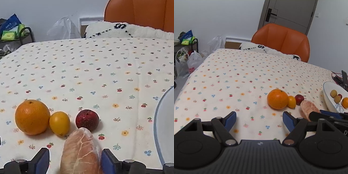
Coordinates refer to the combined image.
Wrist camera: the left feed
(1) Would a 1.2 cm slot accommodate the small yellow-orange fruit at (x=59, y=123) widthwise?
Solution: no
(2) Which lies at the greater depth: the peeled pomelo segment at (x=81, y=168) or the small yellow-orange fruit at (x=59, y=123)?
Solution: small yellow-orange fruit
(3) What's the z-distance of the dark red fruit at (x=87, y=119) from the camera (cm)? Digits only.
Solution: 20
